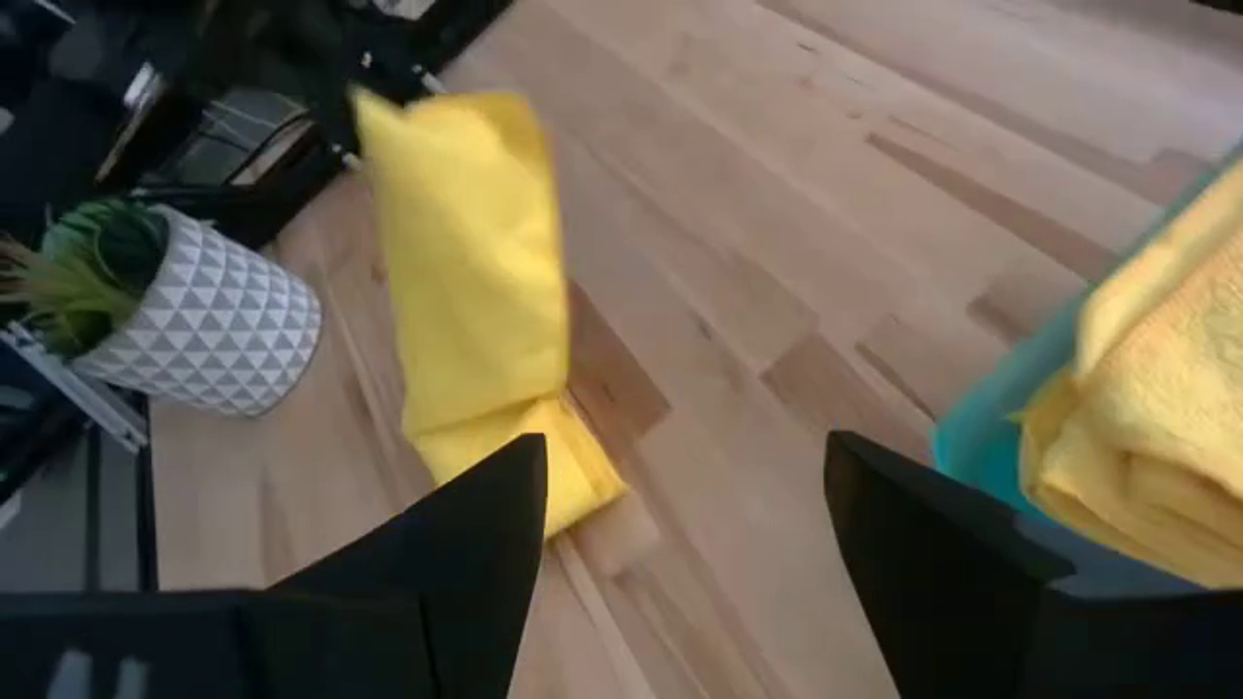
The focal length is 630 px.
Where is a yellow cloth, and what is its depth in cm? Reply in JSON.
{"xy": [455, 154], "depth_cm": 25.2}
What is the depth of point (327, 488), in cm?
44.1
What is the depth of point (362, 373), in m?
0.476
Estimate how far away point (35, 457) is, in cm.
66.2
